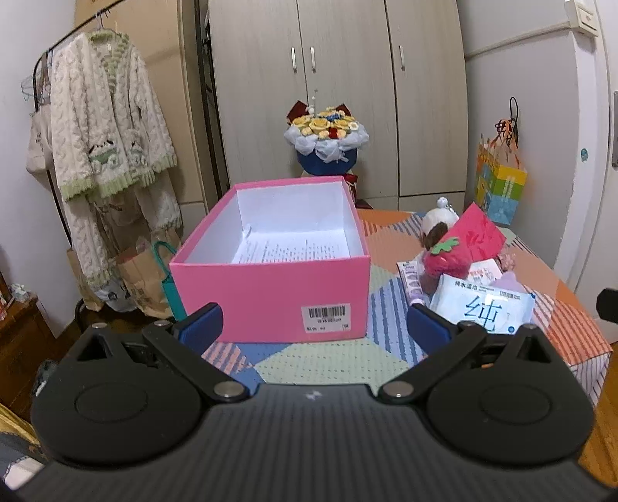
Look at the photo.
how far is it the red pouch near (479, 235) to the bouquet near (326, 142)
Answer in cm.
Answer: 54.9
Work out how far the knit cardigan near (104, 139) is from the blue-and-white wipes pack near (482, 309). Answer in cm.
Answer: 109.6
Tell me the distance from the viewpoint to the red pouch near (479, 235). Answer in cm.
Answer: 40.1
